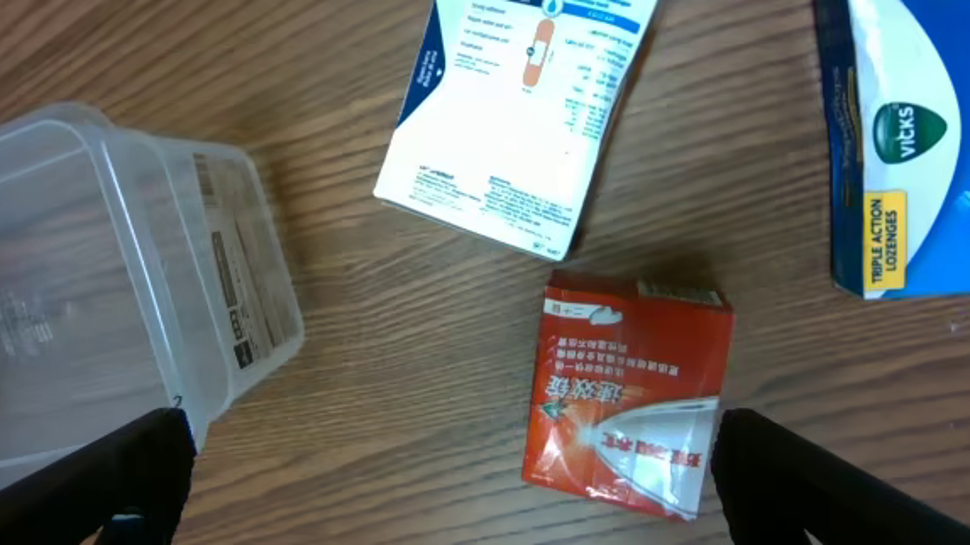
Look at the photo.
**Question:** Would moving the gripper 90mm in its pointing direction leave it still before the container at (102, 298)?
**Answer:** yes

**Question:** Left or right: where is the red box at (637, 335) relative to the jaws?
**Answer:** right

**Question:** Is the container at (102, 298) positioned to the left or right of the gripper in this frame?
**Answer:** left

